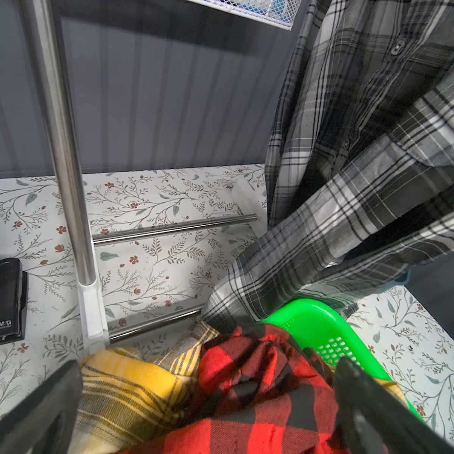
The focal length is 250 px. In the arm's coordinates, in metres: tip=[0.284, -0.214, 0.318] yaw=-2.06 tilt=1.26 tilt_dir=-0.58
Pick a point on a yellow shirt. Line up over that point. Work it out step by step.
Yellow shirt: at (126, 389)
Where the gripper would land: (149, 442)
Gap right in the image ≈ -0.028 m
Gap up in the image ≈ 0.036 m
Image right, in the arm's axes = (cos(yaw), sin(yaw)) = (cos(-2.06), sin(-2.06)) = (-0.470, -0.883)
Image up, in the arm's axes = (-sin(yaw), cos(yaw)) = (0.883, -0.470)
Move = gap right · image right + gap up · image up = -0.028 · (-0.470, -0.883) + 0.036 · (0.883, -0.470) = (0.045, 0.008) m
New position = tip + move = (0.284, -0.214) + (0.045, 0.008) = (0.329, -0.206) m
Length of the move = √(0.045² + 0.008²) = 0.046 m
Lined up already (within 0.02 m)? 0.046 ≥ 0.02, so no
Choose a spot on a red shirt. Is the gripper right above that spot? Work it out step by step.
Red shirt: at (255, 385)
Where the gripper would land: (149, 442)
Gap right in the image ≈ 0.090 m
Gap up in the image ≈ 0.038 m
Image right, in the arm's axes = (cos(yaw), sin(yaw)) = (cos(-2.06), sin(-2.06)) = (-0.470, -0.883)
Image up, in the arm's axes = (-sin(yaw), cos(yaw)) = (0.883, -0.470)
Move = gap right · image right + gap up · image up = 0.090 · (-0.470, -0.883) + 0.038 · (0.883, -0.470) = (-0.009, -0.097) m
New position = tip + move = (0.284, -0.214) + (-0.009, -0.097) = (0.275, -0.311) m
Length of the move = √((-0.009)² + (-0.097)²) = 0.097 m
Lined up (within 0.02 m)? 0.097 ≥ 0.02, so no
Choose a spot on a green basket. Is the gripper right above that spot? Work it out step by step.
Green basket: at (326, 330)
Where the gripper would land: (149, 442)
Gap right in the image ≈ 0.248 m
Gap up in the image ≈ 0.133 m
Image right, in the arm's axes = (cos(yaw), sin(yaw)) = (cos(-2.06), sin(-2.06)) = (-0.470, -0.883)
Image up, in the arm's axes = (-sin(yaw), cos(yaw)) = (0.883, -0.470)
Move = gap right · image right + gap up · image up = 0.248 · (-0.470, -0.883) + 0.133 · (0.883, -0.470) = (0.001, -0.281) m
New position = tip + move = (0.284, -0.214) + (0.001, -0.281) = (0.285, -0.495) m
Length of the move = √(0.001² + (-0.281)²) = 0.281 m
Lined up (within 0.02 m)? 0.281 ≥ 0.02, so no
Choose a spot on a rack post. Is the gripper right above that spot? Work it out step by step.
Rack post: at (67, 137)
Where the gripper would land: (149, 442)
Gap right in the image ≈ -0.107 m
Gap up in the image ≈ 0.159 m
Image right, in the arm's axes = (cos(yaw), sin(yaw)) = (cos(-2.06), sin(-2.06)) = (-0.470, -0.883)
Image up, in the arm's axes = (-sin(yaw), cos(yaw)) = (0.883, -0.470)
Move = gap right · image right + gap up · image up = -0.107 · (-0.470, -0.883) + 0.159 · (0.883, -0.470) = (0.191, 0.020) m
New position = tip + move = (0.284, -0.214) + (0.191, 0.020) = (0.475, -0.194) m
Length of the move = √(0.191² + 0.020²) = 0.192 m
Lined up (within 0.02 m)? 0.192 ≥ 0.02, so no
